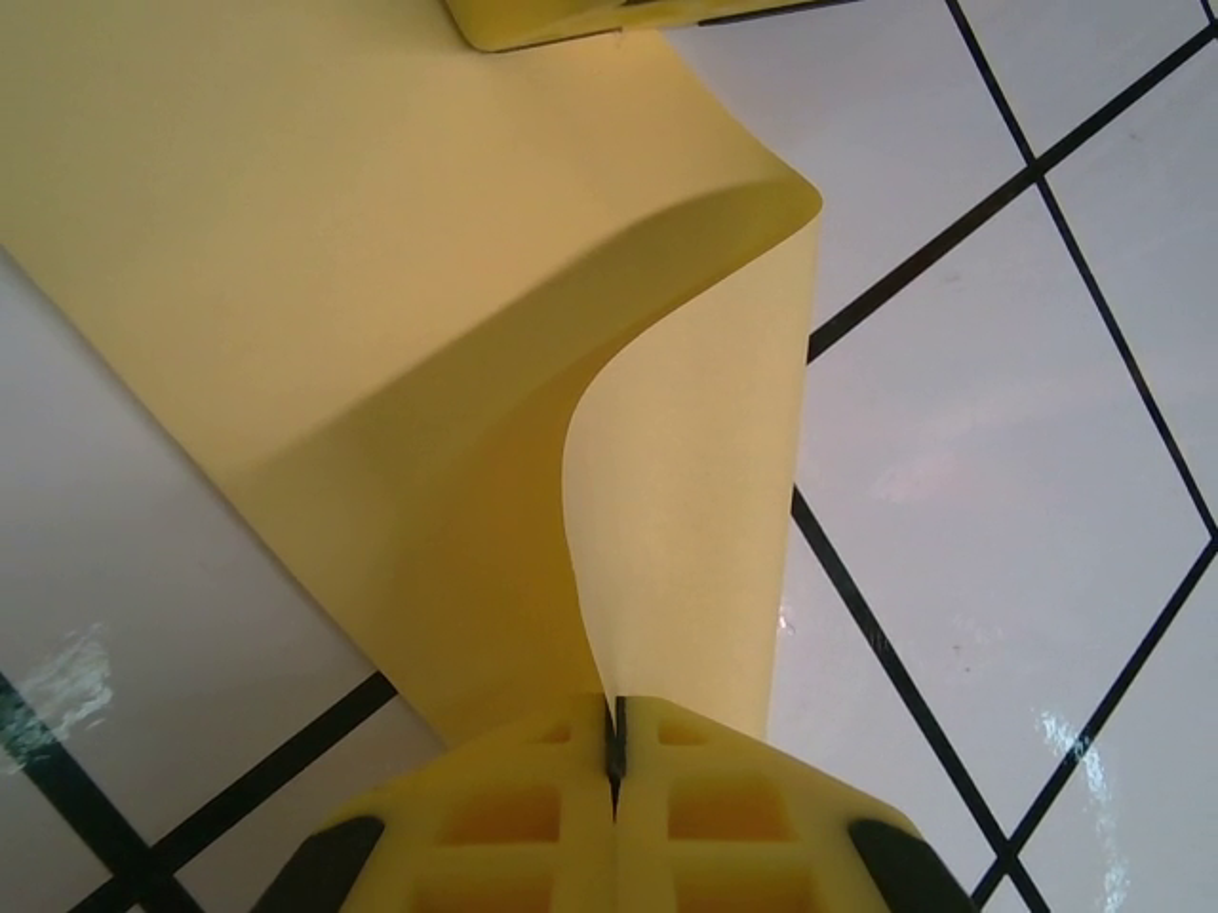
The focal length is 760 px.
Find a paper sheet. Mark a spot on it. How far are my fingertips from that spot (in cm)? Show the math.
Where the fingertips would meet: pixel (616, 735), depth ≈ 9.4 cm
Paper sheet: pixel (362, 246), depth ≈ 9.9 cm
Forward = object depth - fingertip depth = 9.9 - 9.4 = 0.5 cm
Right of the fingertips ≈ -3.3 cm
Down from the fingertips ≈ -6.2 cm
Distance = sqrt(forward^2 + right^2 + down^2) = sqrt(0.5^2 + (-3.3)^2 + (-6.2)^2) = 7.0 cm
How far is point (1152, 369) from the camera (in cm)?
17.6
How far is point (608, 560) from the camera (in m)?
0.110
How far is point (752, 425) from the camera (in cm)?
12.1
